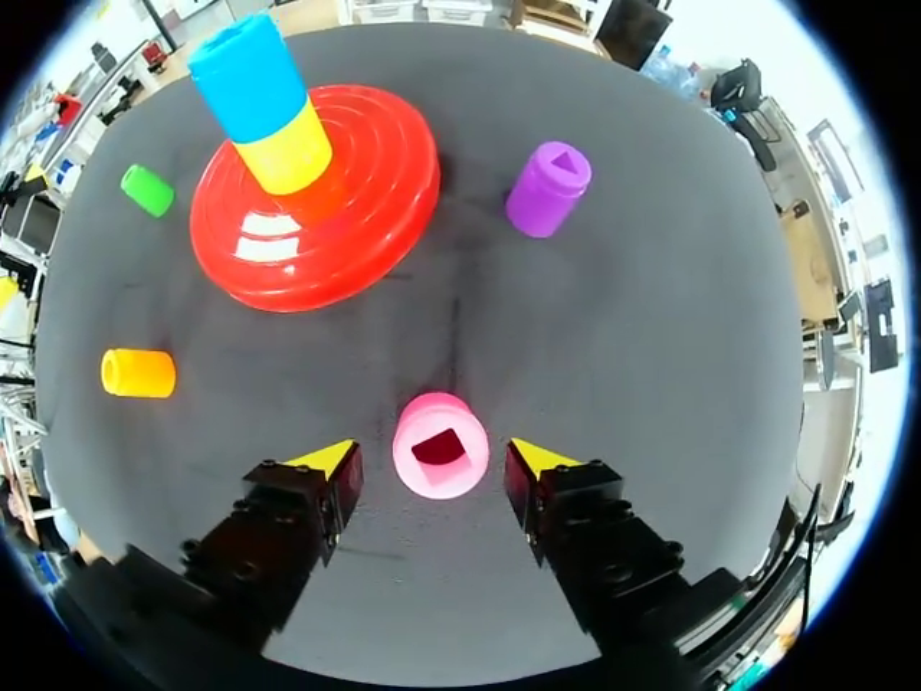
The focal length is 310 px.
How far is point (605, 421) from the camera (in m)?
0.16
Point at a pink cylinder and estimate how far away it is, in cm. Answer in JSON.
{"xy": [439, 439], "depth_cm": 9.7}
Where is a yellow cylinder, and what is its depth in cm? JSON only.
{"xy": [292, 157], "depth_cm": 11.8}
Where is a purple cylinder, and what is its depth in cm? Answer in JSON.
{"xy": [554, 179], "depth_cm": 12.0}
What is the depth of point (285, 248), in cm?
13.4
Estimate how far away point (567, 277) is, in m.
0.17
